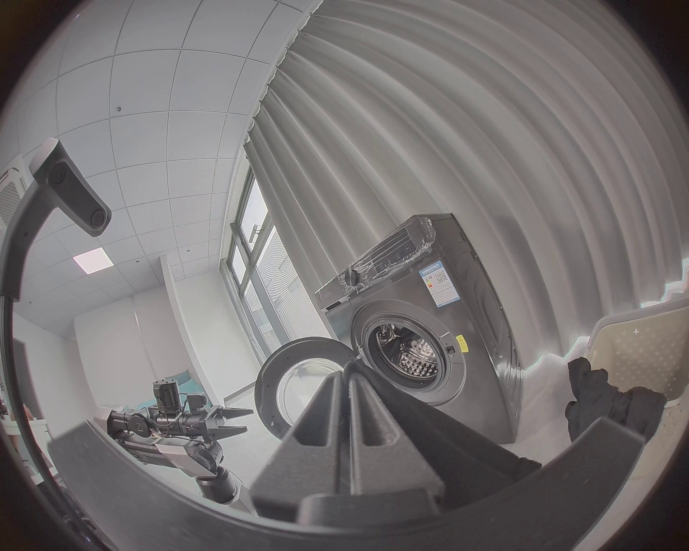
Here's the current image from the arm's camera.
The camera sees pixel [265, 246] at a depth of 258 centimetres.
The depth of pixel [399, 187] is 87 centimetres.
Seen from the camera, pixel [379, 317] lies at a depth of 62 centimetres.
